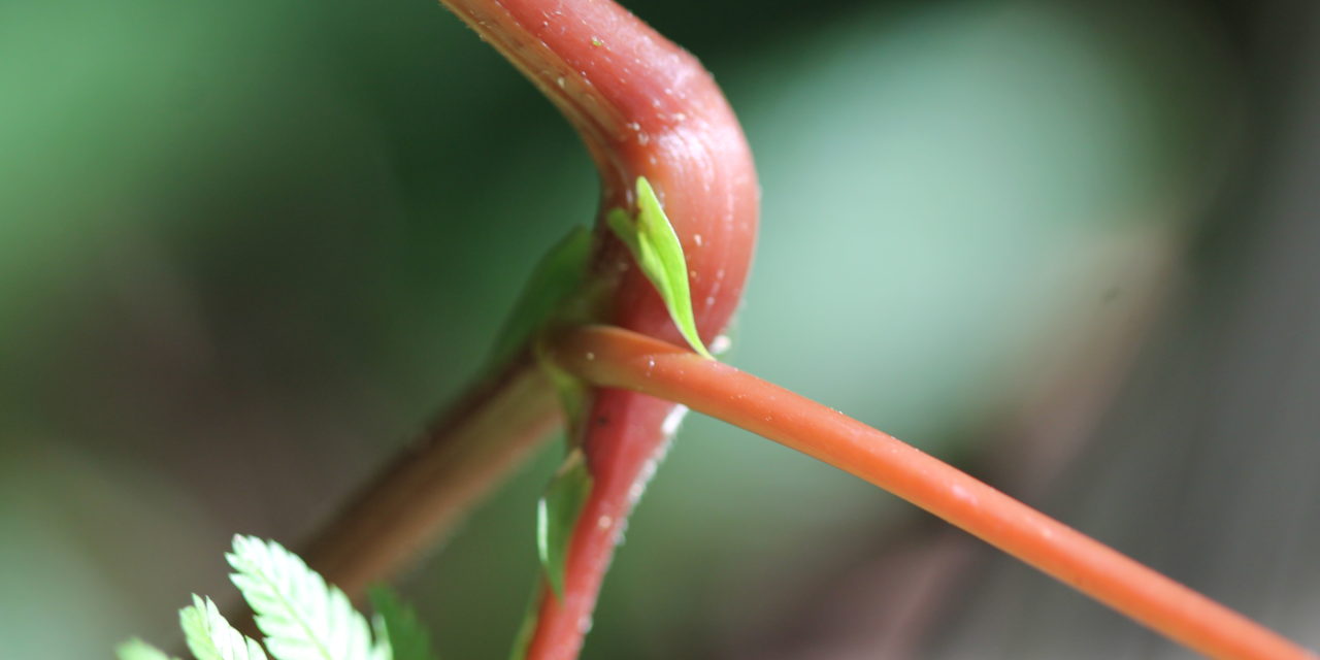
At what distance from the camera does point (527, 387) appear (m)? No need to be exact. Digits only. 0.08
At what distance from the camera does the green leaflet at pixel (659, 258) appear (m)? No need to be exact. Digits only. 0.07
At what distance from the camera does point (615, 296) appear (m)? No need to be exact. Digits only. 0.07
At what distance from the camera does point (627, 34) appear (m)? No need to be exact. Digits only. 0.07
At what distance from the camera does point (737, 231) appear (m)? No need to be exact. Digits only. 0.07
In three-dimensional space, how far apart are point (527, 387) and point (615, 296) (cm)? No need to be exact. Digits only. 1
